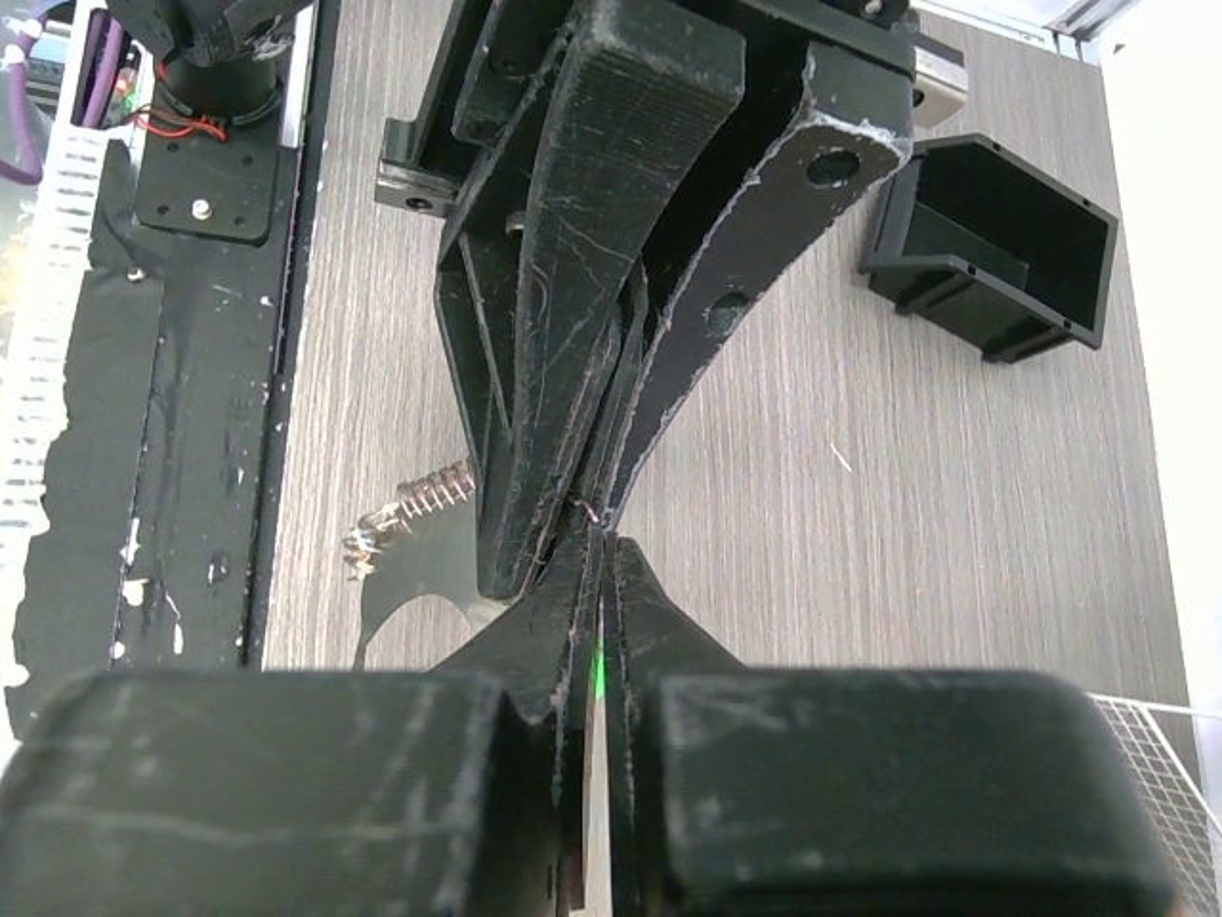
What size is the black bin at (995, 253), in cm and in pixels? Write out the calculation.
Real span ≈ 18.4 cm
Edges: (885, 193), (1104, 310)
Span in pixels = √((1104 - 885)² + (310 - 193)²) = 248 px
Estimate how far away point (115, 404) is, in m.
0.402
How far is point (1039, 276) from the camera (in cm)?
61.3
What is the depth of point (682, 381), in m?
0.144
